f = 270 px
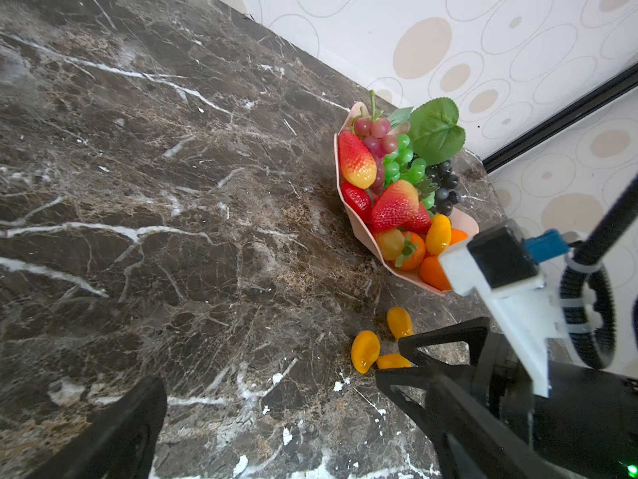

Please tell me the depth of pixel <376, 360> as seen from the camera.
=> 0.28 metres
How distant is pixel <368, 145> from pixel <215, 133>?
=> 0.17 metres
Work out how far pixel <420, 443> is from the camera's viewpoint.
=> 0.28 metres
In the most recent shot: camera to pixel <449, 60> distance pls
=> 0.55 metres
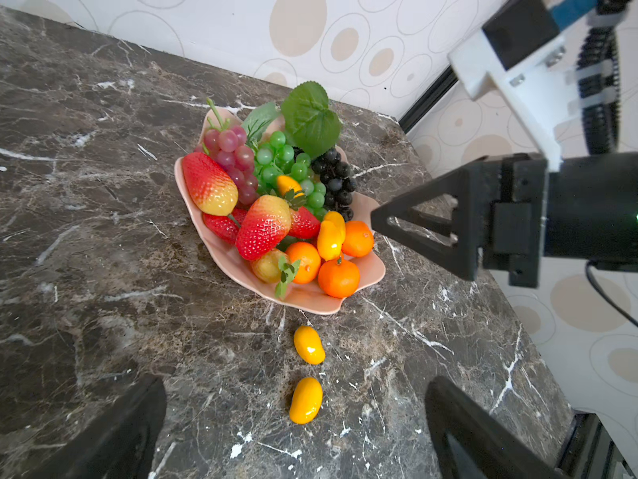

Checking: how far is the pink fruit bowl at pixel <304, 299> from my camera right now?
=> 0.26 metres
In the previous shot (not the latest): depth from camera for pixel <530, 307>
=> 0.18 metres
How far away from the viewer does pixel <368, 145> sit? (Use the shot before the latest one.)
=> 0.30 metres
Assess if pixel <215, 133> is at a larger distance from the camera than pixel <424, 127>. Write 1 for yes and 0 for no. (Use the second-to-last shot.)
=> 0
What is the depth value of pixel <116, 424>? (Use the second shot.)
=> 0.07 metres
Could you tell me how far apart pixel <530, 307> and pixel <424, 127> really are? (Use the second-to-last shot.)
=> 0.26 metres
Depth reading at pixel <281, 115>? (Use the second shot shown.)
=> 0.32 metres
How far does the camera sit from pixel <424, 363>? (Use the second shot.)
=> 0.38 metres
